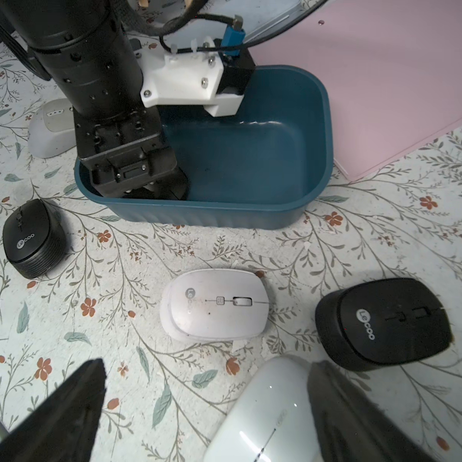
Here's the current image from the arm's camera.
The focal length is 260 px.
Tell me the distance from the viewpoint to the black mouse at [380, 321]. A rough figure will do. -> 194 mm.
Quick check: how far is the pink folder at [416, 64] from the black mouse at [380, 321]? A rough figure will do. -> 309 mm.
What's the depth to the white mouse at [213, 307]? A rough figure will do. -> 220 mm.
